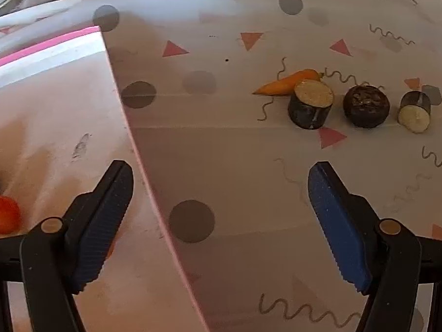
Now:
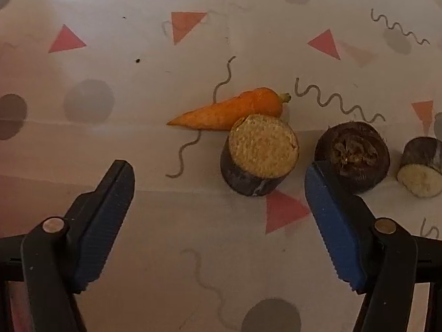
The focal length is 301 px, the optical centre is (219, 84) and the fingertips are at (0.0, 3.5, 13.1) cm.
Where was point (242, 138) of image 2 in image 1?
[301, 90]
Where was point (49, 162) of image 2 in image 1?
[180, 117]
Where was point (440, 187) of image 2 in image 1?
[428, 121]
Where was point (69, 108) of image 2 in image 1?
[187, 87]
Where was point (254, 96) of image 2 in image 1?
[303, 73]
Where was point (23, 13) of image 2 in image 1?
[132, 32]
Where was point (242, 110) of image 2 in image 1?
[297, 80]
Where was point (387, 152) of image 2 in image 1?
[387, 99]
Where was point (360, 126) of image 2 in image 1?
[369, 87]
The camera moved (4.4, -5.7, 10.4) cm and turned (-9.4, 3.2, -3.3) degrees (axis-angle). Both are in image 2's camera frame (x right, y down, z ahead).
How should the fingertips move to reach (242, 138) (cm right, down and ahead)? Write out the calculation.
In image 1: (301, 90)
Lens distortion: small
Without the rotation = (301, 90) rotated by (9.4, -3.2, 3.3) degrees = (285, 45)
Parallax in y = 45 − 138 = -93 px
Pixels from centre = 45 − 84 = -39 px
Depth = (focal length × move down − pixels from centre × move ahead) ÷ parallax = (301 × (-5.7) − (-39) × 10.4) ÷ (-93) = (-1715.7 − (-405.6)) ÷ (-93) = -1310.1 ÷ (-93) = 14.1 cm
Right of the camera = (x − centre x) × depth ÷ focal length = (242 − 219) × 14.1 ÷ 301 = 1.1 cm
Down from the camera = (y − centre y) × depth ÷ focal length = (138 − 84) × 14.1 ÷ 301 = 2.5 cm
From the fingertips = (right, down, depth) − fingertips = (1.1, 2.5, 14.1) − (0.0, 3.5, 13.1) = (1.1, -1.0, 1.0) cm
Would closing now pinch that exact spot? maybe
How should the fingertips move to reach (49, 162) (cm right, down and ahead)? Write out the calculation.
In image 1: (180, 117)
Lens distortion: too large to triangulate
Depth ≈ 14.0 cm
Right of the camera ≈ -9.2 cm
Down from the camera ≈ 4.2 cm
From the fingertips = (right, down, depth) − fingertips = (-9.2, 4.2, 14.0) − (0.0, 3.5, 13.1) = (-9.2, 0.7, 0.9) cm
Would closing now pinch that exact spot? no
